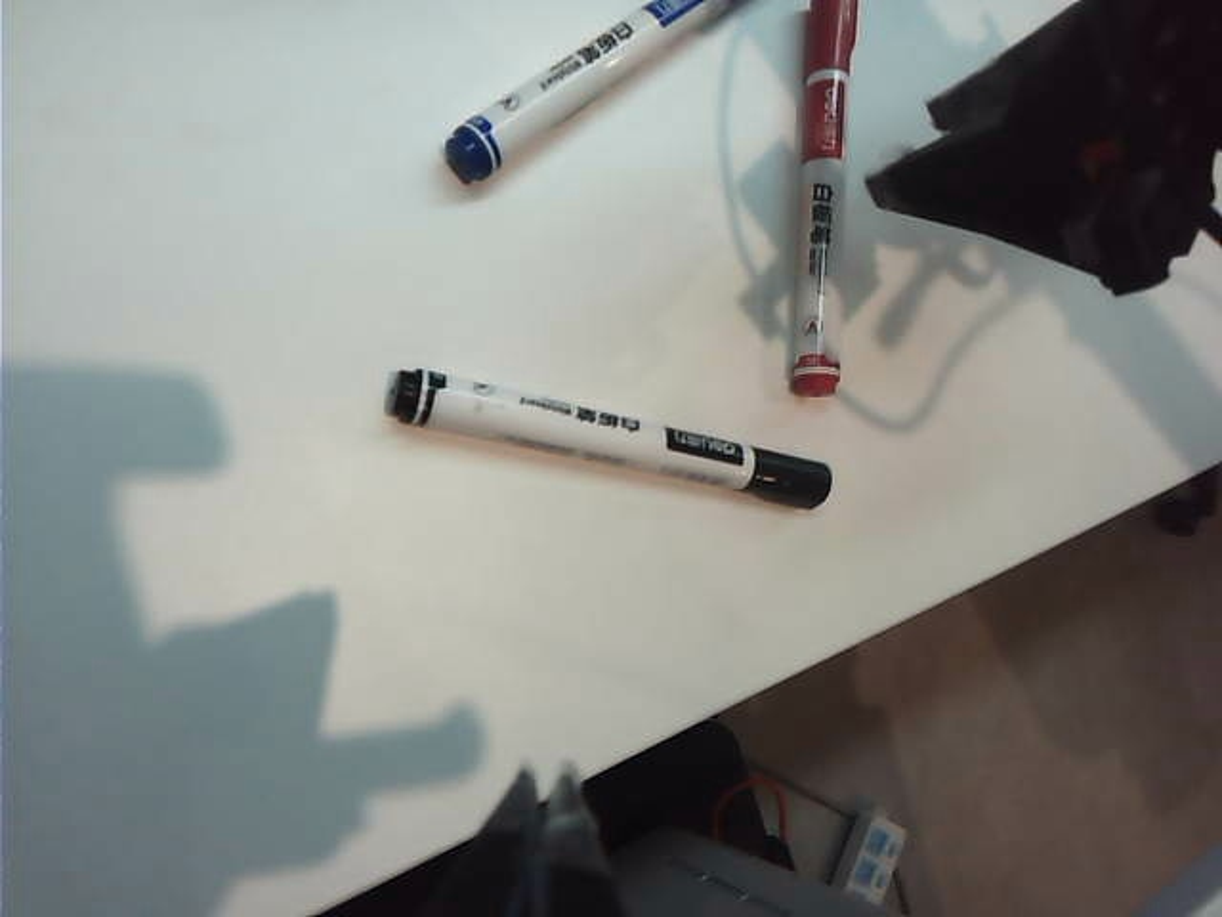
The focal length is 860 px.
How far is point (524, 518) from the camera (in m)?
0.26
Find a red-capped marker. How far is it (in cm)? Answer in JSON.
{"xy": [808, 325], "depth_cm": 29.8}
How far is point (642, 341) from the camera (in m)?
0.28
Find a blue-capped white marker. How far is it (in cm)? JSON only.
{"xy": [545, 100], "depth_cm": 26.1}
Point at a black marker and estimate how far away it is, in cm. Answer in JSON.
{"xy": [426, 400], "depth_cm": 23.5}
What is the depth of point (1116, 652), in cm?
152.0
